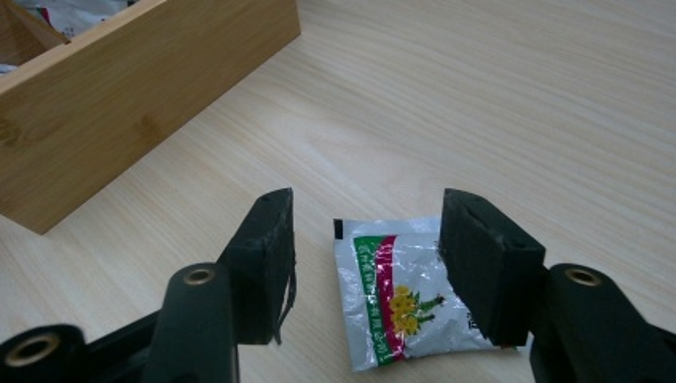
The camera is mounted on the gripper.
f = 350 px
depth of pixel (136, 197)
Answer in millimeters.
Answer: Its depth is about 209 millimeters.
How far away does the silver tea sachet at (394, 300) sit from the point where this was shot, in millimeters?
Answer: The camera is 153 millimeters from the silver tea sachet at (394, 300).
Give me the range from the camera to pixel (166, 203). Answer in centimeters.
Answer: Its depth is about 20.5 centimeters.
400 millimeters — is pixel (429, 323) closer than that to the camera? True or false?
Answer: true
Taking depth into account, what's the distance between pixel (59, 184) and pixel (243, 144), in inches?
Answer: Roughly 4.1 inches.
